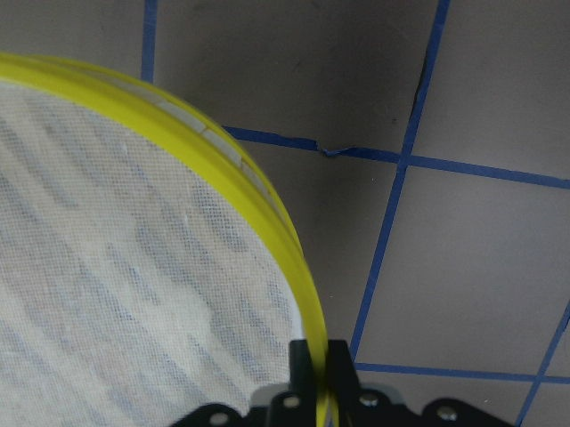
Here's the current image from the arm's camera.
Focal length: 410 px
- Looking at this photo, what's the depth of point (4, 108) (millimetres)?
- I'd estimate 140 millimetres.
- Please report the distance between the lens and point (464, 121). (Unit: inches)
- Close to 15.0 inches.
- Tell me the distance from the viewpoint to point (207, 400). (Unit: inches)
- It's roughly 7.3 inches from the lens.
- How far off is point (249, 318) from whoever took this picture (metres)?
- 0.172 metres.
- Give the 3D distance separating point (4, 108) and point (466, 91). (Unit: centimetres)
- My estimate is 35.5 centimetres.
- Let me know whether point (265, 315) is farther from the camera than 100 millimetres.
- Yes.
